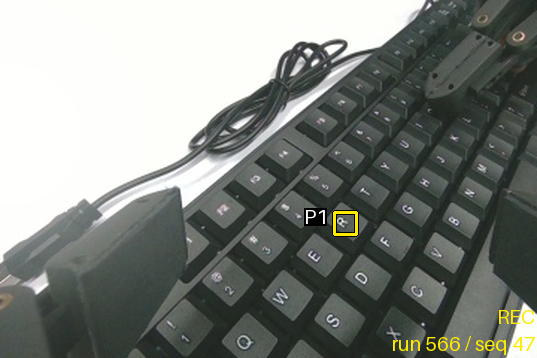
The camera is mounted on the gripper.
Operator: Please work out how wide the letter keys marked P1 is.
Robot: 17 mm.
